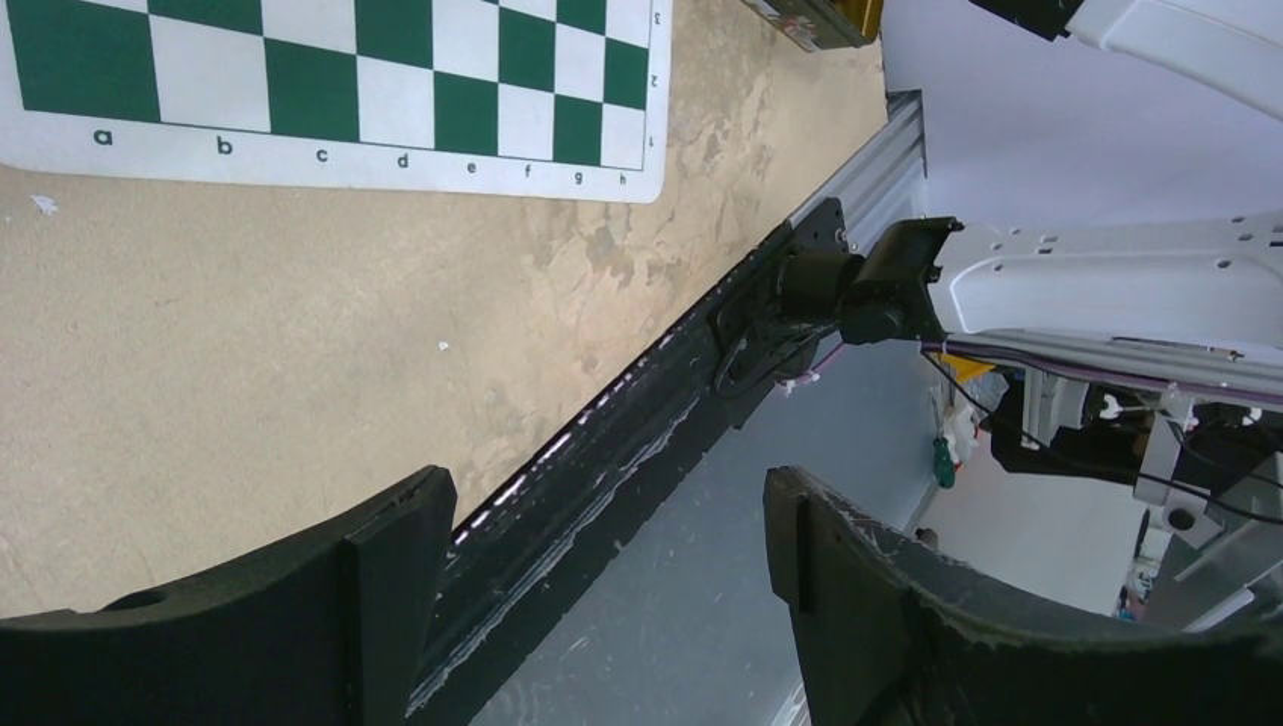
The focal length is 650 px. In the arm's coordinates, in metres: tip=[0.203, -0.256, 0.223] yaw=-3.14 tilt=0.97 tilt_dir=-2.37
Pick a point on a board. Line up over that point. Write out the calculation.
Board: pixel (492, 97)
Where the gripper would land: (286, 351)
Gap right in the image: about 0.109 m
Gap up in the image: about 0.121 m
Image right, in the arm's axes = (cos(yaw), sin(yaw)) = (cos(-3.14), sin(-3.14)) = (-1.000, -0.002)
Image up, in the arm's axes = (-sin(yaw), cos(yaw)) = (0.002, -1.000)
Move = gap right * image right + gap up * image up = 0.109 * (-1.000, -0.002) + 0.121 * (0.002, -1.000) = (-0.109, -0.121) m
New position = tip + move = (0.203, -0.256) + (-0.109, -0.121) = (0.094, -0.377) m
Distance to move = sqrt((-0.109)^2 + (-0.121)^2) = 0.163 m
Lined up before the move (within 0.02 m)? 0.163 >= 0.02, so no
